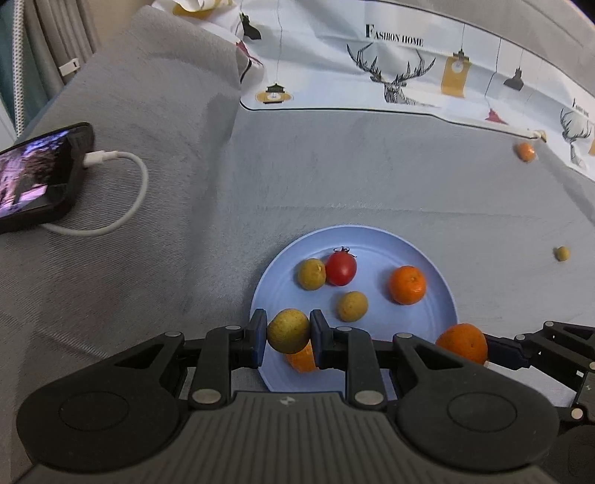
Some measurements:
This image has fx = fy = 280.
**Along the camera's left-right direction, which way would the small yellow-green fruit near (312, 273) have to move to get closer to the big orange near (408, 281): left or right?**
right

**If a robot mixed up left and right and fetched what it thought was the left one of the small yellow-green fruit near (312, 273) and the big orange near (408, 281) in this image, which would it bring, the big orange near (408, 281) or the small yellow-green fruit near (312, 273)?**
the big orange

